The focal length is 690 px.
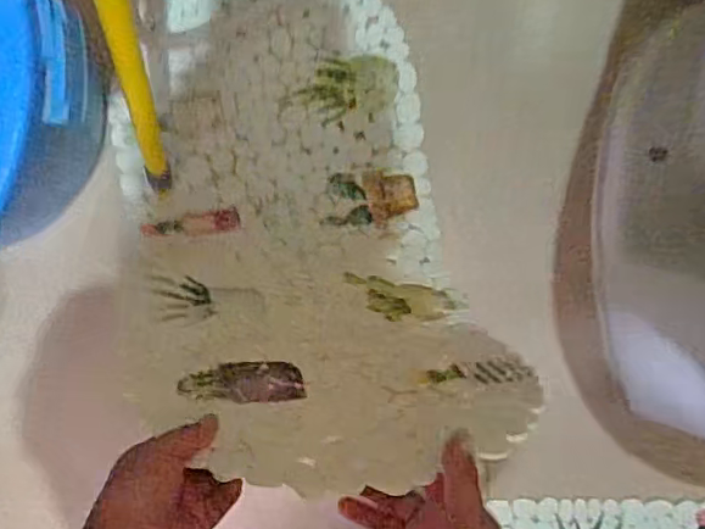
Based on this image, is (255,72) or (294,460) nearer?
(294,460)

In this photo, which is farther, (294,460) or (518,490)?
(518,490)

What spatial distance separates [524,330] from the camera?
32.09 inches

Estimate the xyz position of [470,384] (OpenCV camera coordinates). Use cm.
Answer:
(8.6, 9.1, 53.4)

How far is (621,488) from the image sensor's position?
2.702 feet

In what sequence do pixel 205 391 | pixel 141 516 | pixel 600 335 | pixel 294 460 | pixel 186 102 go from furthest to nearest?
pixel 600 335 > pixel 186 102 > pixel 205 391 > pixel 294 460 > pixel 141 516

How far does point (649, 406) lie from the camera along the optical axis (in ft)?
2.557

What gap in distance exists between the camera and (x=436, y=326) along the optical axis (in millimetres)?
636

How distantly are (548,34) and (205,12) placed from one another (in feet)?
1.165

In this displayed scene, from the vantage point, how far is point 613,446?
813 millimetres

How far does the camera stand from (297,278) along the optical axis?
2.172 feet

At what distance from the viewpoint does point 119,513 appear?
0.387 m

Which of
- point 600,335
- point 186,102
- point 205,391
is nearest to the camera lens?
point 205,391

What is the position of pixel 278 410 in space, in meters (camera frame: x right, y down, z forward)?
(-0.053, 0.101, 0.474)

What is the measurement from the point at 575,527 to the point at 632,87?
484 millimetres

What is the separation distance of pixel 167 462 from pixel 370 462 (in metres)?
0.129

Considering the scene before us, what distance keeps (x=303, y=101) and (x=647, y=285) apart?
402 mm

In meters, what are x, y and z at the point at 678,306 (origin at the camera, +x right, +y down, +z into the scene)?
(0.317, 0.042, 0.736)

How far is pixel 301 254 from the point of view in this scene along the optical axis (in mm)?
691

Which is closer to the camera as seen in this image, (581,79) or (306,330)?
(306,330)

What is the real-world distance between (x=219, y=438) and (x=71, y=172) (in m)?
0.405

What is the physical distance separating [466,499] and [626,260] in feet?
1.477

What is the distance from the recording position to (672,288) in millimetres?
742
